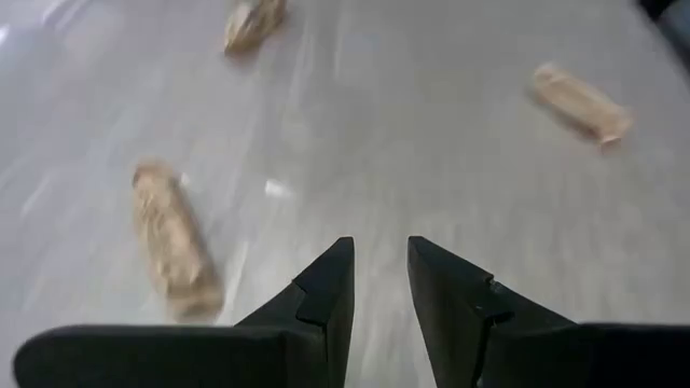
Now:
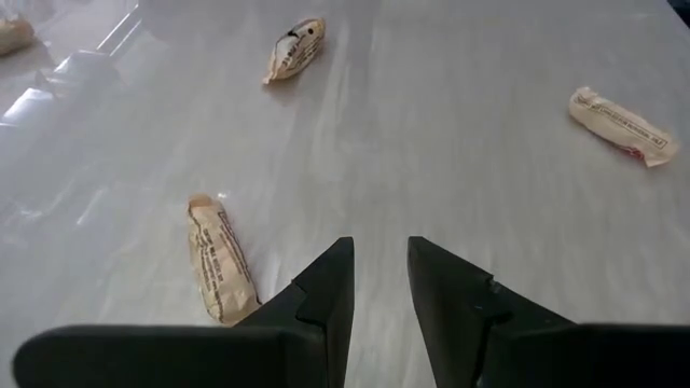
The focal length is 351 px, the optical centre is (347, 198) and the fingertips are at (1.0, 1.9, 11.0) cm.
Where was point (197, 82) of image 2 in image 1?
[149, 48]
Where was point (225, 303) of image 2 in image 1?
[176, 277]
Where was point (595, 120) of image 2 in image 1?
[558, 96]
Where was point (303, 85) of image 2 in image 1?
[265, 54]
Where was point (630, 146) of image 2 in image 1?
[588, 122]
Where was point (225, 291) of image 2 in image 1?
[175, 264]
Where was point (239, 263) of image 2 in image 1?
[190, 234]
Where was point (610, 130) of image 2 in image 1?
[571, 107]
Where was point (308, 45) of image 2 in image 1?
[270, 11]
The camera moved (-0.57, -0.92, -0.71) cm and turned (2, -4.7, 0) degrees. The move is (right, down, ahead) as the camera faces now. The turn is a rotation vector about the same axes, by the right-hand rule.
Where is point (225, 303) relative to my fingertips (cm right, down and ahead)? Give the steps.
Match in image 1: (176, 277)
Lens distortion: small, but the parallax is too slight for a reliable depth
Depth ≈ 16.1 cm
Right of the camera = (x − centre x) × depth / focal length = (225 − 347) × 16.1 / 351 = -5.6 cm
Down from the camera = (y − centre y) × depth / focal length = (303 − 198) × 16.1 / 351 = 4.8 cm
Offset = (right, down, depth) − fingertips = (-5.6, 4.8, 16.1) − (1.0, 1.9, 11.0) = (-6.6, 2.9, 5.1) cm
Would the fingertips close on that exact spot? no
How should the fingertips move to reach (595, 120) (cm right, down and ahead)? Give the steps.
Match in image 1: (558, 96)
Lens distortion: small
Corrected for the turn = (558, 96) rotated by (-2, 4.7, 0) degrees = (597, 104)
Shift in y = 104 − 120 = -16 px
Pixels from centre = 104 − 198 = -94 px
Depth = (focal length × move down − pixels from centre × move ahead) / shift = (351 × (-0.92) − (-94) × (-0.71)) / (-16) = (-322.92 − 66.74) / (-16) = -389.66 / (-16) = 24.4 cm
Right of the camera ≈ 17.5 cm
Down from the camera ≈ -5.5 cm
Offset = (right, down, depth) − fingertips = (17.5, -5.5, 24.4) − (1.0, 1.9, 11.0) = (16.5, -7.4, 13.4) cm
Would the fingertips close on that exact spot? no
